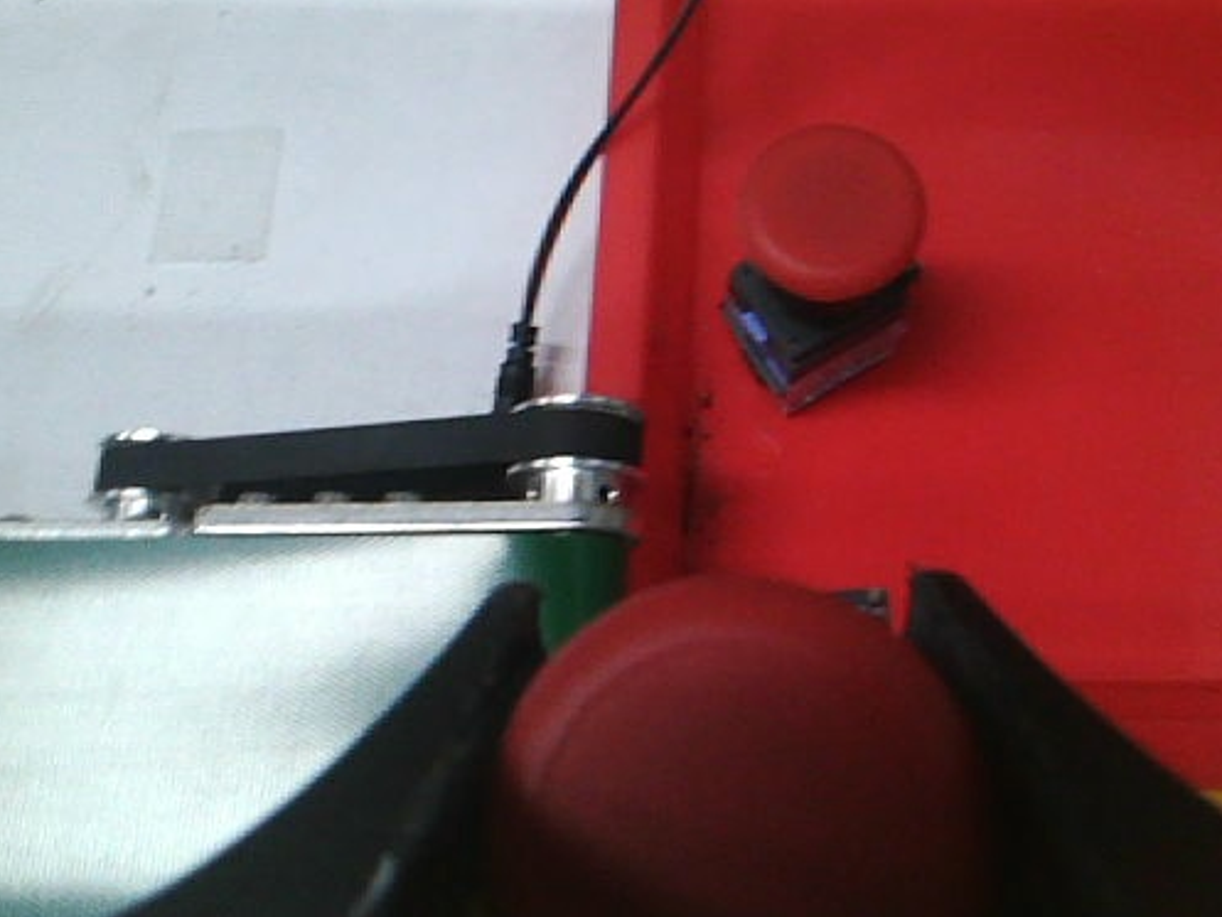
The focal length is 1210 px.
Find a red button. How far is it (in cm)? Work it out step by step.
Pixel: (834, 200)
Opposite edges: (741, 213), (923, 213)
Size in the image = 923 - 741 = 182 px
Physical size ≈ 3.6 cm
Distance from the camera = focal length · physical size / size in the image = 1210 · 3.6 / 182 = 23.9 cm
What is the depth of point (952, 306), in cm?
31.4
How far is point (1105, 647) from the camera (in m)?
0.278
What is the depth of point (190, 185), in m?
0.332
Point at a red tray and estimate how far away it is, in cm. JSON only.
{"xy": [1188, 70], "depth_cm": 34.2}
